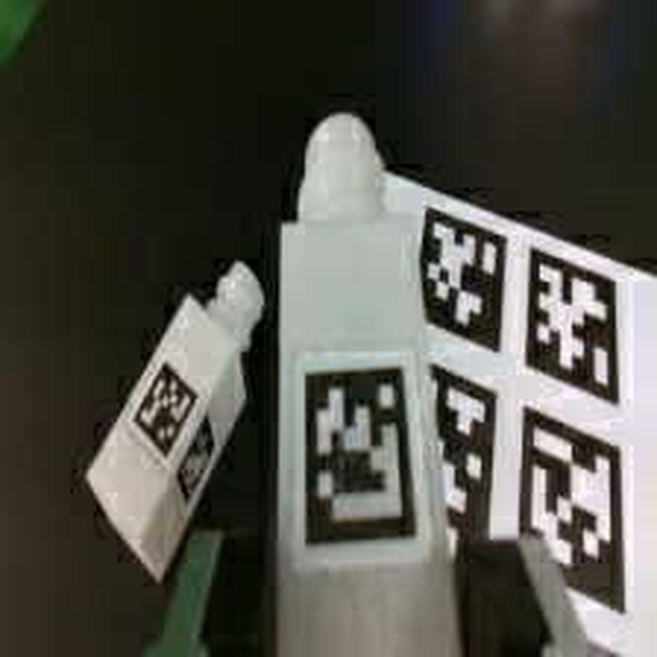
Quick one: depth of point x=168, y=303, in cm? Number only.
25.7
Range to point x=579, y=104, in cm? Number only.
31.6
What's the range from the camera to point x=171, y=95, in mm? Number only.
311
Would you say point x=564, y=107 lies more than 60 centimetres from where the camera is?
no
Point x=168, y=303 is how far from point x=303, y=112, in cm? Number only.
11.4
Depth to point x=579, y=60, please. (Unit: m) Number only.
0.331
